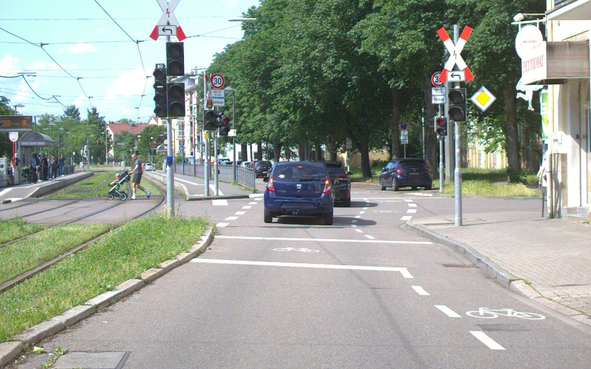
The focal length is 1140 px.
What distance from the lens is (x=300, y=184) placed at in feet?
88.9

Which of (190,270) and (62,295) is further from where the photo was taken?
(190,270)

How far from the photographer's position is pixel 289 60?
69638 millimetres

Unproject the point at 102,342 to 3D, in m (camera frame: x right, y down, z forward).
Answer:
(-1.55, 1.27, 9.17)

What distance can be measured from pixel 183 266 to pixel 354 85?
169 ft

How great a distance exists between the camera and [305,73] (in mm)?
58198

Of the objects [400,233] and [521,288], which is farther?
[400,233]

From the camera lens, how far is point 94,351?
8866mm

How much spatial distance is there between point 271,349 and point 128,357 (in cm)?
116

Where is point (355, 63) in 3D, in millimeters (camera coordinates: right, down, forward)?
(2982, -6026, 56678)

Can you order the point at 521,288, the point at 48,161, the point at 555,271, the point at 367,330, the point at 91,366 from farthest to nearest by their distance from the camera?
the point at 48,161 > the point at 555,271 > the point at 521,288 > the point at 367,330 > the point at 91,366

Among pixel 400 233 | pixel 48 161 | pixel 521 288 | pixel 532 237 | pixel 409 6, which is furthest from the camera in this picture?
pixel 48 161

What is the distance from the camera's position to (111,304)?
11.3 metres

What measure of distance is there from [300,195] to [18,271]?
12859 mm

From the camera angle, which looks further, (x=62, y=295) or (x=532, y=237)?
(x=532, y=237)

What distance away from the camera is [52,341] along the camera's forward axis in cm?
920

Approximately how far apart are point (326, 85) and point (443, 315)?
176 feet

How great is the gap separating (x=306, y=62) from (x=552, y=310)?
154 ft

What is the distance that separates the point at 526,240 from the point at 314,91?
153 feet

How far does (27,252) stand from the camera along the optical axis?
17592 mm

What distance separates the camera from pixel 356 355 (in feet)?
29.3

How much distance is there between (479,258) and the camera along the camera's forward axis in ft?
60.6

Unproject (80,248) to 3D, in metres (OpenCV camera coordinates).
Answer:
(-3.56, 1.06, 18.77)
